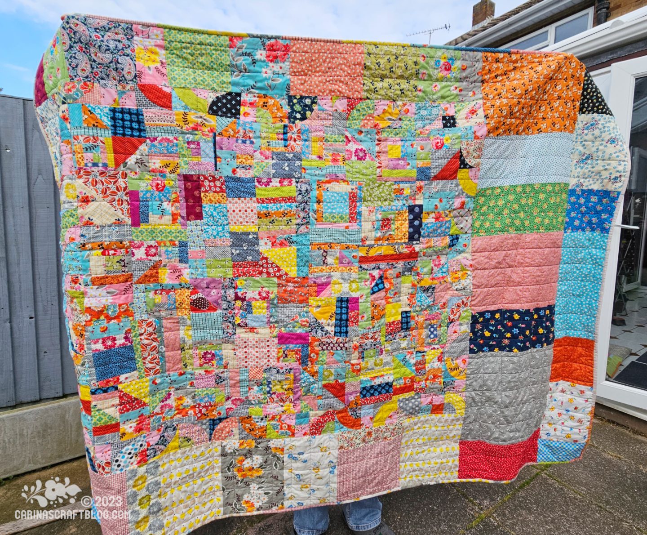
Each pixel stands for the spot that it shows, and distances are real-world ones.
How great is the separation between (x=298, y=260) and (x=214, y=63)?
66cm

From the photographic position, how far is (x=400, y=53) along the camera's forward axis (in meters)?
1.12

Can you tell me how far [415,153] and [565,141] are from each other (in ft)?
1.97

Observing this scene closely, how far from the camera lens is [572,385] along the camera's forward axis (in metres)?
1.39

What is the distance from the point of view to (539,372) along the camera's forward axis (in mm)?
1344

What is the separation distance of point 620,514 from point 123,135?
2.49 m

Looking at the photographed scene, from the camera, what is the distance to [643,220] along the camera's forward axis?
122 inches

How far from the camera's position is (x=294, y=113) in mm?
1085

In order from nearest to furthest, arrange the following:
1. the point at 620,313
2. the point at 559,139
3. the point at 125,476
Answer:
1. the point at 125,476
2. the point at 559,139
3. the point at 620,313

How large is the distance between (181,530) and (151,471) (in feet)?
0.84

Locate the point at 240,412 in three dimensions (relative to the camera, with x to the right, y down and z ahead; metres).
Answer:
(-0.29, 0.51, 1.16)

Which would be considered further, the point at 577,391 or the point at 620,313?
the point at 620,313

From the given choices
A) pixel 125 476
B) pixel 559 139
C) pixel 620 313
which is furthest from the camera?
pixel 620 313

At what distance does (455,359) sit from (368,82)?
1066 mm

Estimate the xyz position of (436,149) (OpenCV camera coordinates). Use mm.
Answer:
(403, -421, 1185)

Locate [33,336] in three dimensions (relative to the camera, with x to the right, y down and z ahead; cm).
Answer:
(-153, 36, 176)

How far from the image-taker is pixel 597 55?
2201 mm

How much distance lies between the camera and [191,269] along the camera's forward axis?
42.4 inches

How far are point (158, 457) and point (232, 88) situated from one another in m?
1.20

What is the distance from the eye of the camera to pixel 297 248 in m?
1.14

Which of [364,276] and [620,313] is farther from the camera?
[620,313]

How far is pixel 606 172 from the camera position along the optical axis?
1.28 m

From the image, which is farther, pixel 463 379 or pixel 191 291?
pixel 463 379
